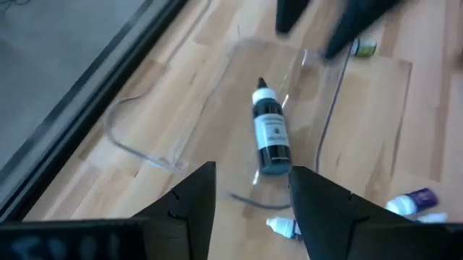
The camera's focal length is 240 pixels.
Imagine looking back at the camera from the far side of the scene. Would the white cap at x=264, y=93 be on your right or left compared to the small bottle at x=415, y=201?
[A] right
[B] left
[A] right
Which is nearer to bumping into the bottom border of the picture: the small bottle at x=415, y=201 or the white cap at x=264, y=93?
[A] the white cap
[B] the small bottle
[B] the small bottle
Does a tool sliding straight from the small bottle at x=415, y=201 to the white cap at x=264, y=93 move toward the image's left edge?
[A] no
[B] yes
[B] yes
